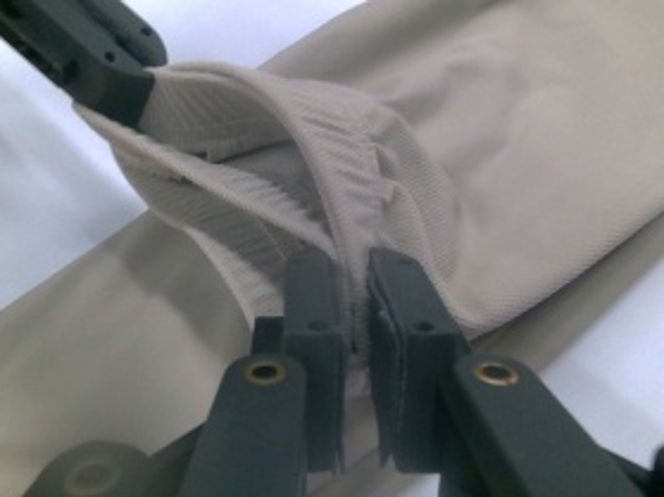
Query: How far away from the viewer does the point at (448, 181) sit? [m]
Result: Maybe 0.181 m.
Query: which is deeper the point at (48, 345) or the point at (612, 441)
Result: It's the point at (48, 345).
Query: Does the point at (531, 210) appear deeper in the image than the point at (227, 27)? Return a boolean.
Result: False
